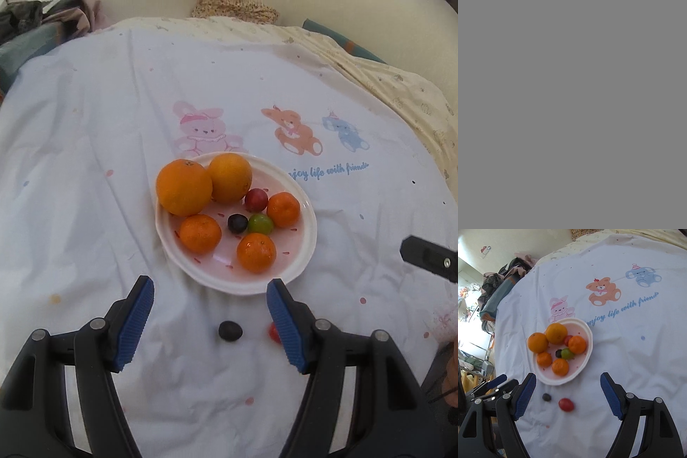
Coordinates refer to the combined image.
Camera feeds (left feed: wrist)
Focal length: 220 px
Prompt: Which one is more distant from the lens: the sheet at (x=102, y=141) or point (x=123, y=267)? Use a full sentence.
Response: Of the sheet at (x=102, y=141) and point (x=123, y=267), the one farther from the camera is the sheet at (x=102, y=141).

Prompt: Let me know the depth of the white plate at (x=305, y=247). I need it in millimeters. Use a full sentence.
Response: The range from the camera to the white plate at (x=305, y=247) is 253 millimeters.

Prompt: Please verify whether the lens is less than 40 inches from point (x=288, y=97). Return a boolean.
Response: True

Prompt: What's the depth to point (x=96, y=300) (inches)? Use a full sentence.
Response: From where the picture was taken, point (x=96, y=300) is about 6.7 inches away.

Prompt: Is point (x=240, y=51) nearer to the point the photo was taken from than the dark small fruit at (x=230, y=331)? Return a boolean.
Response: False

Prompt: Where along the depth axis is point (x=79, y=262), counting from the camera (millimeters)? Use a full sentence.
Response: The camera sees point (x=79, y=262) at a depth of 180 millimeters.

